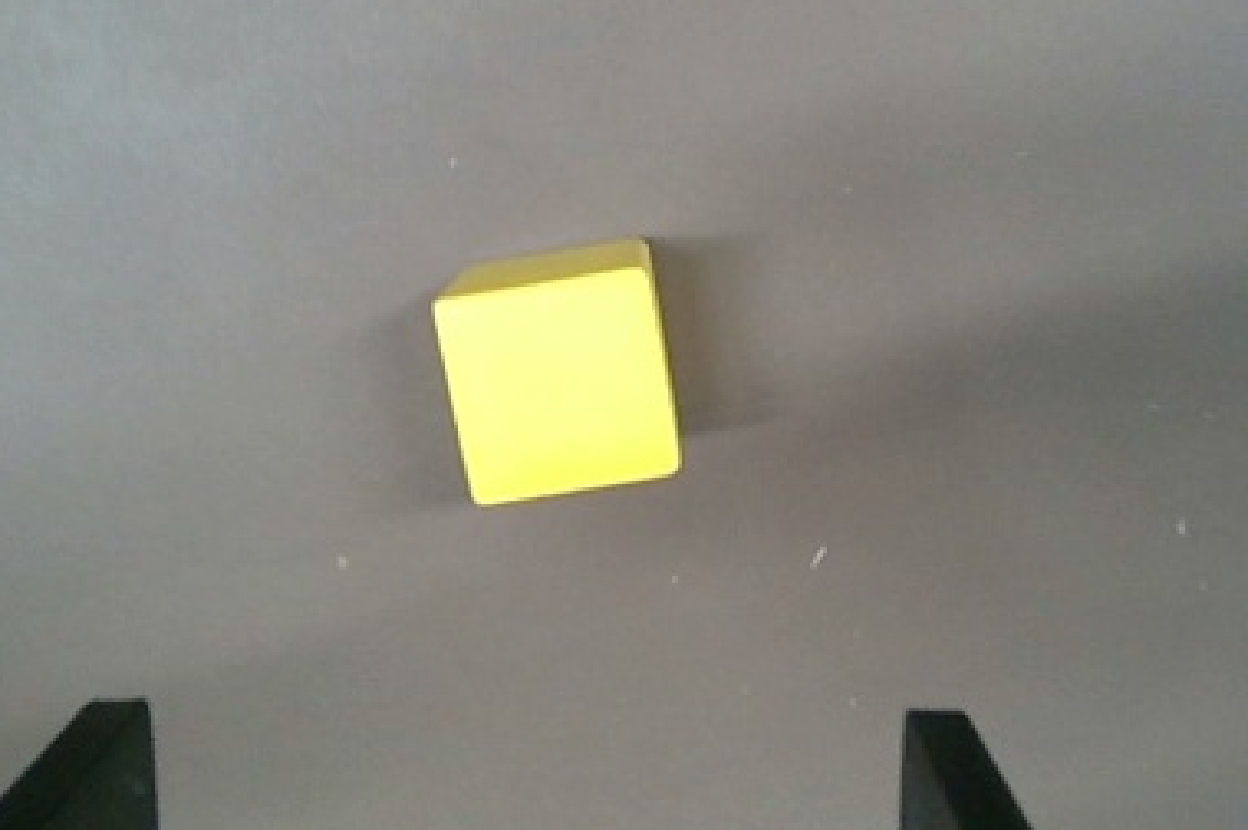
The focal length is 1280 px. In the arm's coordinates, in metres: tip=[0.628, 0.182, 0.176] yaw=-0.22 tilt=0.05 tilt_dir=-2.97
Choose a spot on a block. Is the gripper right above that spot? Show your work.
Block: at (558, 373)
Where the gripper would land: (595, 462)
Offset right in the picture ≈ -0.008 m
Offset up in the picture ≈ 0.022 m
Picture right, in the arm's axes = (cos(yaw), sin(yaw)) = (cos(-0.22), sin(-0.22)) = (0.976, -0.218)
Picture up, in the arm's axes = (-sin(yaw), cos(yaw)) = (0.218, 0.976)
Move = offset right × picture right + offset up × picture up = -0.008 × (0.976, -0.218) + 0.022 × (0.218, 0.976) = (-0.003, 0.023) m
Target = tip + move = (0.628, 0.182) + (-0.003, 0.023) = (0.625, 0.205) m
Distance to move = √((-0.003)² + 0.023²) = 0.023 m
Lined up (within 0.02 m)? 0.023 ≥ 0.02, so no
